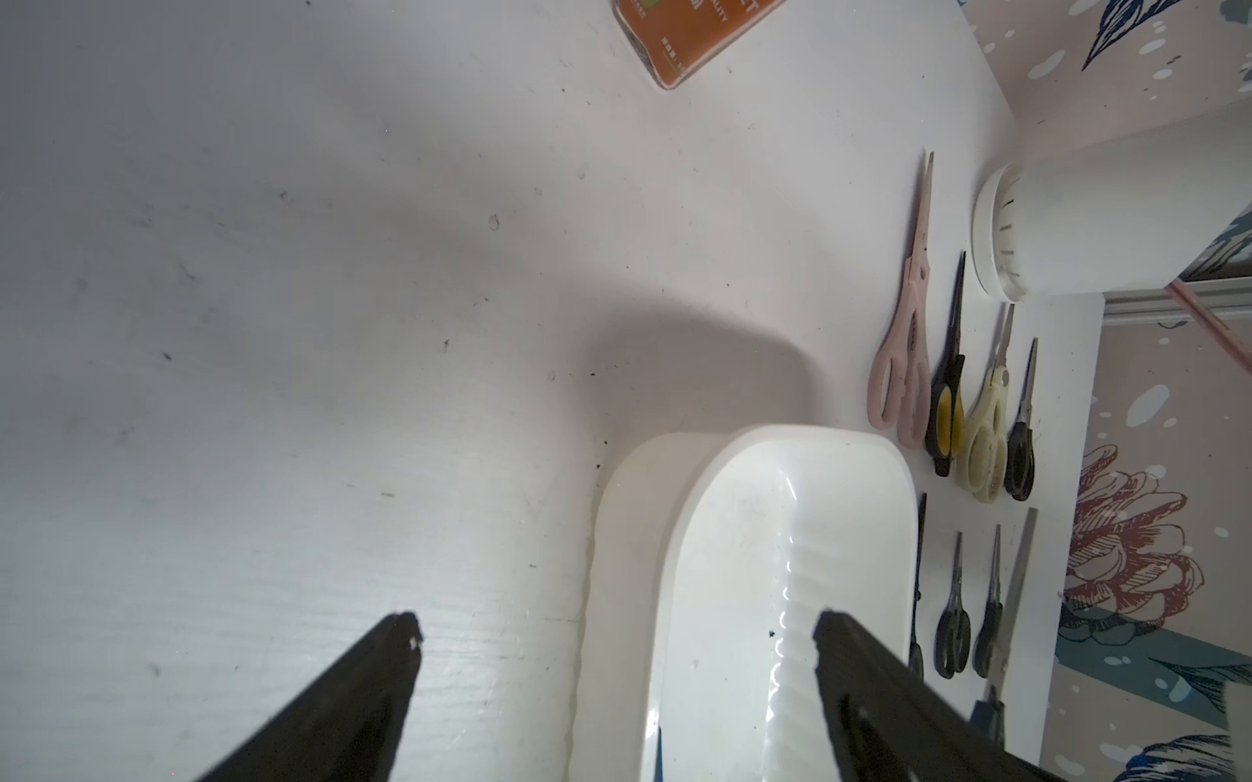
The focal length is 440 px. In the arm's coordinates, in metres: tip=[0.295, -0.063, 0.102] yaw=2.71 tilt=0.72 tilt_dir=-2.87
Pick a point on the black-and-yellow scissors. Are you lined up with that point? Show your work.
Black-and-yellow scissors: pixel (945, 425)
Going straight down, the gripper lands at: (488, 517)
Offset right in the image ≈ 0.367 m
Offset up in the image ≈ 0.009 m
Image right, in the arm's axes = (cos(yaw), sin(yaw)) = (cos(2.71), sin(2.71)) = (-0.908, 0.418)
Image up, in the arm's axes = (-sin(yaw), cos(yaw)) = (-0.418, -0.908)
Move = offset right * image right + offset up * image up = 0.367 * (-0.908, 0.418) + 0.009 * (-0.418, -0.908) = (-0.337, 0.145) m
Goal = tip + move = (0.295, -0.063) + (-0.337, 0.145) = (-0.042, 0.082) m
Length of the move = sqrt((-0.337)^2 + 0.145^2) = 0.367 m
Lined up (within 0.02 m)? 0.367 >= 0.02, so no
